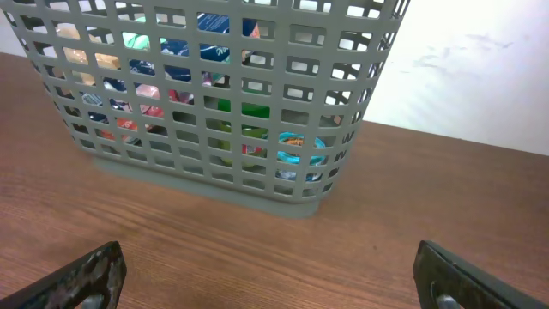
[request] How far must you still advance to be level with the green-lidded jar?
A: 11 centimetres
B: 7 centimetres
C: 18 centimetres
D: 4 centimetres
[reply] C
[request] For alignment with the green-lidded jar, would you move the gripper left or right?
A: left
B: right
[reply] A
